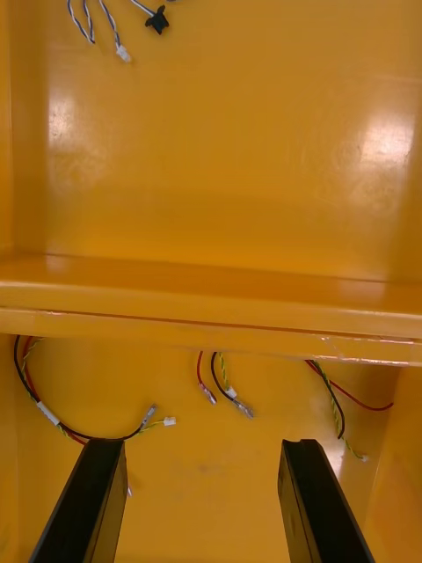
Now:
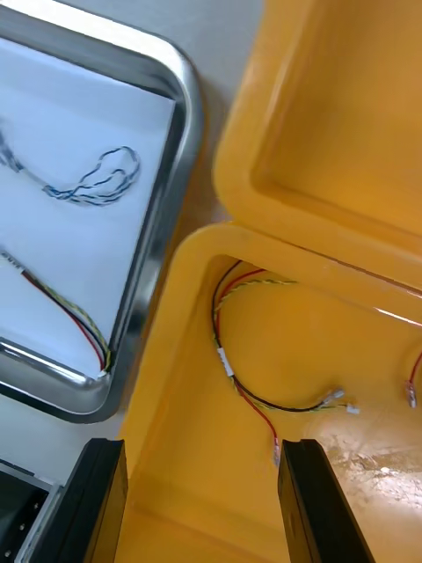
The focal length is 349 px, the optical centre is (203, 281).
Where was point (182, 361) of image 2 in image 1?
[12, 425]
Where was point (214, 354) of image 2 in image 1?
[38, 409]
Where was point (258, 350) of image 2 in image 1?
[73, 394]
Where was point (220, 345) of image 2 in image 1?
[38, 399]
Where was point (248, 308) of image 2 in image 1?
[49, 360]
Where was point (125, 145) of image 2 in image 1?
out of view
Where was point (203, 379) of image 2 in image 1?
[37, 435]
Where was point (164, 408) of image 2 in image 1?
[14, 474]
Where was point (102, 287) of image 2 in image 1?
out of view
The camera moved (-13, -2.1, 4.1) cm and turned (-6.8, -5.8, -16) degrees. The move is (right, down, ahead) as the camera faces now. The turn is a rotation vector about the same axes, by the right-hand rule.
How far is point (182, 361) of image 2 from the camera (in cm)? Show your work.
In image 1: (12, 425)
Lens distortion: small
Without the rotation = (12, 425) rotated by (6.8, 5.8, 16) degrees = (37, 325)
Parallax in x = 37 - 182 = -145 px
Pixels from centre = 37 - 203 = -166 px
Depth = (focal length * move right - pixels from centre * move ahead) / parallax = (349 * (-13) - (-166) * 4.1) / (-145) = (-4537 - (-680.6)) / (-145) = -3856.4 / (-145) = 26.6 cm
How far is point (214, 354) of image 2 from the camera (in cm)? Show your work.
In image 1: (38, 409)
Lens distortion: small
Without the rotation = (38, 409) rotated by (6.8, 5.8, 16) degrees = (62, 318)
Parallax in x = 62 - 214 = -152 px
Pixels from centre = 62 - 203 = -141 px
Depth = (focal length * move right - pixels from centre * move ahead) / parallax = (349 * (-13) - (-141) * 4.1) / (-152) = (-4537 - (-578.1)) / (-152) = -3958.9 / (-152) = 26.0 cm
